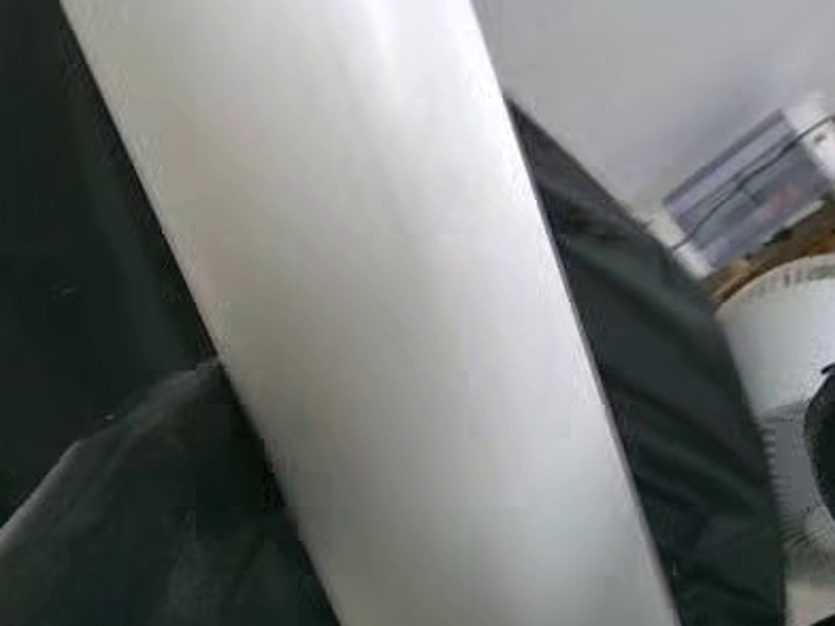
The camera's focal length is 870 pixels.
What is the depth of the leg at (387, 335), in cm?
8.1
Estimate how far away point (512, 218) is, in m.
0.078
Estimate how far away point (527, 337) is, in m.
0.079
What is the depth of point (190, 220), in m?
0.076
